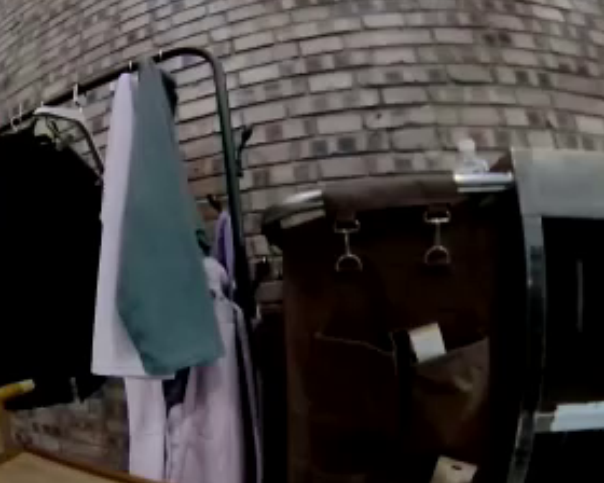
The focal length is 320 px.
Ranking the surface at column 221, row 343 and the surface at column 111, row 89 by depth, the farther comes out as the surface at column 111, row 89.
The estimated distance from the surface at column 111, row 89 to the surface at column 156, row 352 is 100 cm.
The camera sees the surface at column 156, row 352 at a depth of 37 cm.
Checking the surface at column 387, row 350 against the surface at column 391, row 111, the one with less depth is the surface at column 387, row 350.
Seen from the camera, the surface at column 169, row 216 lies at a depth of 42 cm.
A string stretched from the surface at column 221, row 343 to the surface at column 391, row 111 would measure 76 cm.
